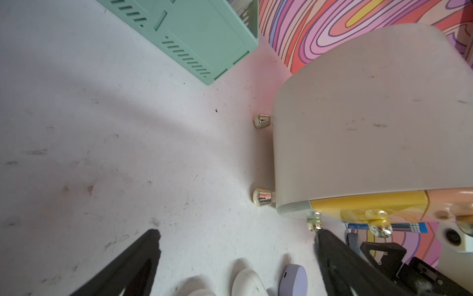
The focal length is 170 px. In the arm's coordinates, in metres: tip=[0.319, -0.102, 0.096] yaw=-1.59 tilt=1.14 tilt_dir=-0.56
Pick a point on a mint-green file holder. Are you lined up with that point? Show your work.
Mint-green file holder: pixel (199, 31)
Going straight down, the gripper lands at: (167, 234)
Error right in the picture ≈ -0.025 m, after correcting for the viewing angle (in raw pixels, the point is right of the landing spot)
Error up in the picture ≈ 0.177 m
Picture right, in the arm's axes = (cos(yaw), sin(yaw)) = (cos(-1.59), sin(-1.59)) = (-0.019, -1.000)
Picture up, in the arm's axes = (-sin(yaw), cos(yaw)) = (1.000, -0.019)
Move = error right * picture right + error up * picture up = -0.025 * (-0.019, -1.000) + 0.177 * (1.000, -0.019) = (0.177, 0.022) m
Goal = tip + move = (0.319, -0.102) + (0.177, 0.022) = (0.496, -0.080) m
Distance to move = sqrt(0.177^2 + 0.022^2) = 0.178 m
Lined up (within 0.02 m)? 0.178 >= 0.02, so no
